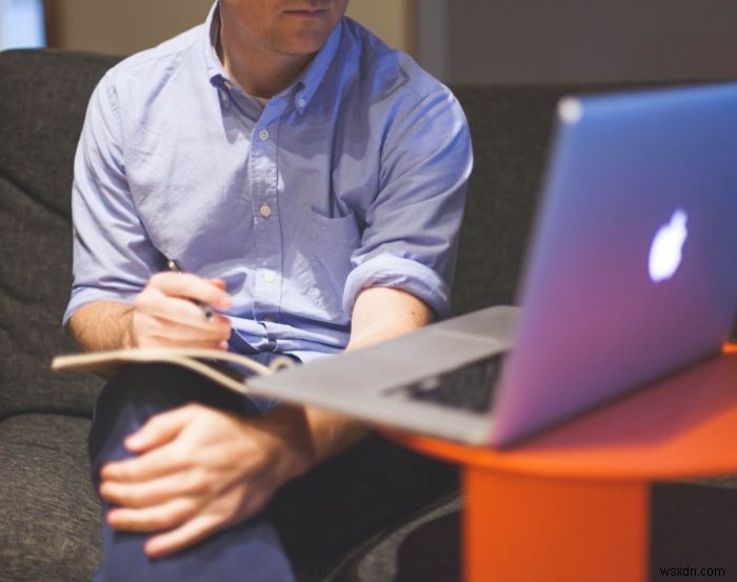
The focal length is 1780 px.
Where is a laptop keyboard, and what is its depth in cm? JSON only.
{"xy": [459, 385], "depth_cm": 154.8}
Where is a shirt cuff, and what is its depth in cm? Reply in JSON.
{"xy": [398, 280], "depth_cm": 193.4}
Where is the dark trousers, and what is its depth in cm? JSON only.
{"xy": [289, 516], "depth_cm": 184.3}
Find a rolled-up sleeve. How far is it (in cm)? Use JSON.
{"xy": [106, 213], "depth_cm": 213.5}
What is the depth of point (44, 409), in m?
2.37
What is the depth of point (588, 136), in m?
1.39
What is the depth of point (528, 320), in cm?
141.2
